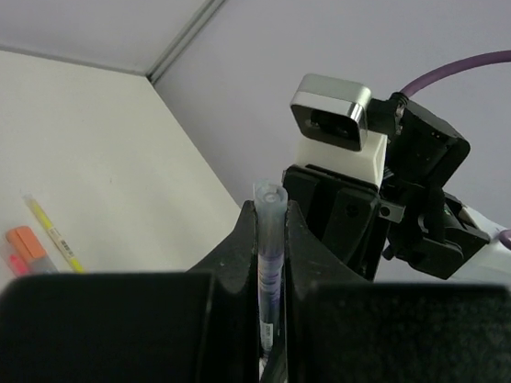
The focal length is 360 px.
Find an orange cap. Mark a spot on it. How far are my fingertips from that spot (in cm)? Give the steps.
Where the fingertips would meet: at (272, 209), depth ≈ 14.9 cm
Orange cap: at (23, 238), depth ≈ 40.2 cm
Ahead = object depth - fingertip depth = 40.2 - 14.9 = 25.3 cm
Right of the fingertips ≈ -28.4 cm
Down from the fingertips ≈ 6.6 cm
Distance = sqrt(ahead^2 + right^2 + down^2) = sqrt(25.3^2 + (-28.4)^2 + 6.6^2) = 38.6 cm
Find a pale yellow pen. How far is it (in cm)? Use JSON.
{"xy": [35, 208], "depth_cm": 44.9}
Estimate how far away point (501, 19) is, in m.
0.661
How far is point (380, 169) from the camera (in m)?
0.223
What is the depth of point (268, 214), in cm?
12.1
